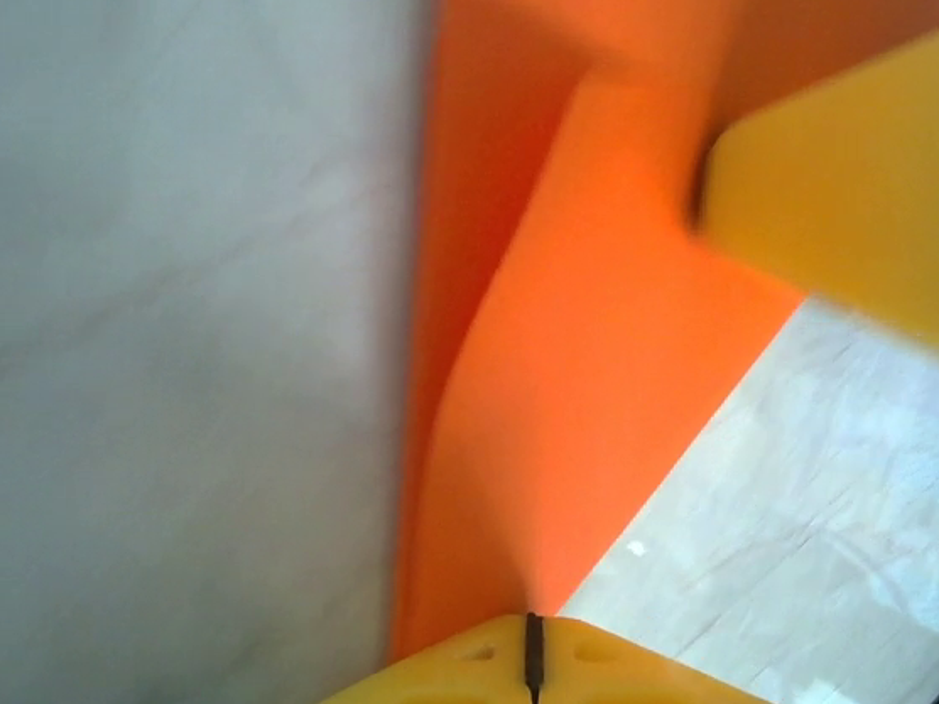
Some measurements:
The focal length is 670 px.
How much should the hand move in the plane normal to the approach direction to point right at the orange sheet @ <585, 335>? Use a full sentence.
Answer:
In the end effector's frame, pointing the fingers straight at the orange sheet @ <585, 335> calls for a shift of 0.6 centimeters to the right and 4.4 centimeters up.
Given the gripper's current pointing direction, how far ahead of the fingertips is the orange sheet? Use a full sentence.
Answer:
Depth-wise, along the approach, the orange sheet lies in front of the fingers by 0.9 centimeters.
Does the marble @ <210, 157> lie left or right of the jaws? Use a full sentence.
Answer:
The lateral correction needed for the marble @ <210, 157> is to the left.
